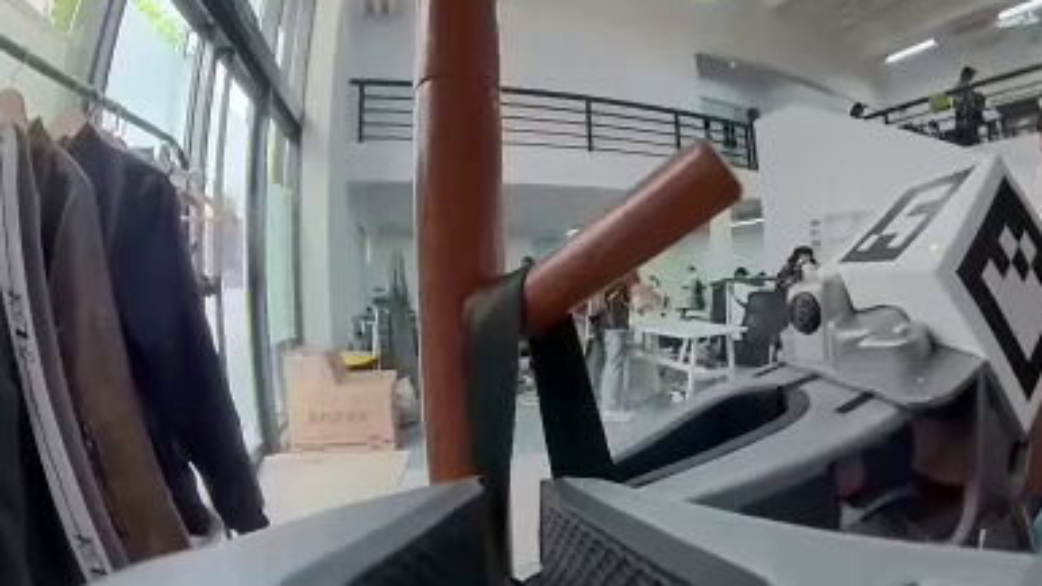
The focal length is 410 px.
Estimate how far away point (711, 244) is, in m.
5.582
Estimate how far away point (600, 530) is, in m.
0.077
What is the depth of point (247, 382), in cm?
223.1
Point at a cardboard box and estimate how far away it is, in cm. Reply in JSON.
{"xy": [344, 398], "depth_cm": 251.1}
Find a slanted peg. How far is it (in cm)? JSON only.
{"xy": [638, 233], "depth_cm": 9.6}
